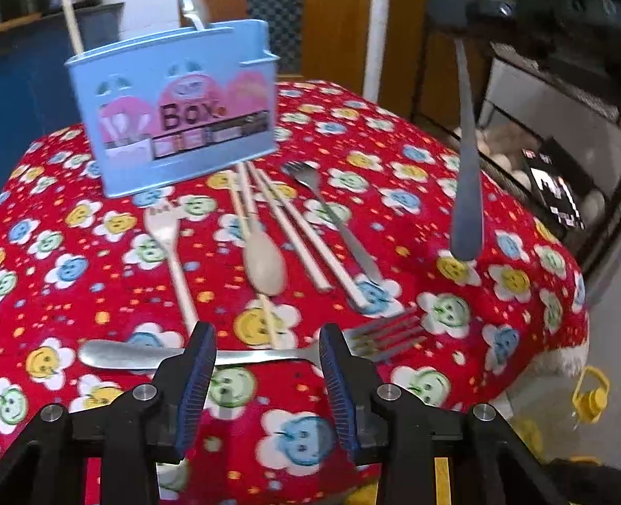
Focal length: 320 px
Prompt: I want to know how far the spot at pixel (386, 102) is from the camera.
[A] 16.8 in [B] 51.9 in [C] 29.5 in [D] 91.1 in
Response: [B]

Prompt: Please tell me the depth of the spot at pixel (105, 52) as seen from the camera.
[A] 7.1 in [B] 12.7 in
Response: [A]

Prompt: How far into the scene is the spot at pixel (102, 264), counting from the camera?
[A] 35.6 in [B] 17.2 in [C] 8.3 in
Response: [C]

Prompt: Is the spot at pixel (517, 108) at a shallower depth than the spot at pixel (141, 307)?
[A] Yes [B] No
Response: [B]

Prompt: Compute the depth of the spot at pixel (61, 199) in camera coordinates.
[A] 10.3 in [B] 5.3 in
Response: [A]

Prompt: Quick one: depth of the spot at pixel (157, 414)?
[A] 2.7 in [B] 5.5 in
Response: [A]

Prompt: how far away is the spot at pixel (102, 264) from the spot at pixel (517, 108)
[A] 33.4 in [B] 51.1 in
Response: [A]

